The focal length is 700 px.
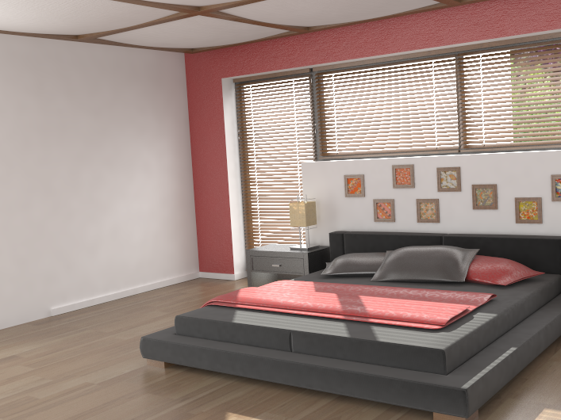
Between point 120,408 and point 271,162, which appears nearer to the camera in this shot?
point 120,408

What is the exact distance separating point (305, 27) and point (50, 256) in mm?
2999

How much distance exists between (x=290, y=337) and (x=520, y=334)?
132 cm

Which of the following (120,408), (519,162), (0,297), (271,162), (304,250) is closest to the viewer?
(120,408)

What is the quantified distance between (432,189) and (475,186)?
38 centimetres

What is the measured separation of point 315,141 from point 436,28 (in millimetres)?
1653

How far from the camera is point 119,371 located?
14.6ft

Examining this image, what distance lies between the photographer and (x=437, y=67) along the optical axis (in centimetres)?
599

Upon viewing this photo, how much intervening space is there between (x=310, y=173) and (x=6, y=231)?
2.71 m

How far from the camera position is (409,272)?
512cm

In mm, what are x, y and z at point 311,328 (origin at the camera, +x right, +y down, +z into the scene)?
(175, 671, 3995)

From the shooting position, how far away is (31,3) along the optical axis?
14.6 ft

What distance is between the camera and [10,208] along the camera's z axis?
19.2ft

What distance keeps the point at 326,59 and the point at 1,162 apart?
2.97 metres

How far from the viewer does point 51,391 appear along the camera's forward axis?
162 inches

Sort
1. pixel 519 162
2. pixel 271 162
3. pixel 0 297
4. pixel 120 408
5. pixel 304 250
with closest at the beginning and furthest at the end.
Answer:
pixel 120 408 < pixel 519 162 < pixel 0 297 < pixel 304 250 < pixel 271 162

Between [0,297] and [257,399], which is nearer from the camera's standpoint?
[257,399]

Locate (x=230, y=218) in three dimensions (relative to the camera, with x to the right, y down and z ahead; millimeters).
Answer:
(-521, 86, 7333)

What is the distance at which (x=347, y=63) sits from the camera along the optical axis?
6.50 meters

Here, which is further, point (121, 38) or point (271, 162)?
point (271, 162)

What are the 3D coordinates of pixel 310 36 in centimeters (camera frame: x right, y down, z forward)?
(28, -161, 652)

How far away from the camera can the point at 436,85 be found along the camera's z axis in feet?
20.0

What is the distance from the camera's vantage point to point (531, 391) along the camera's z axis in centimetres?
368
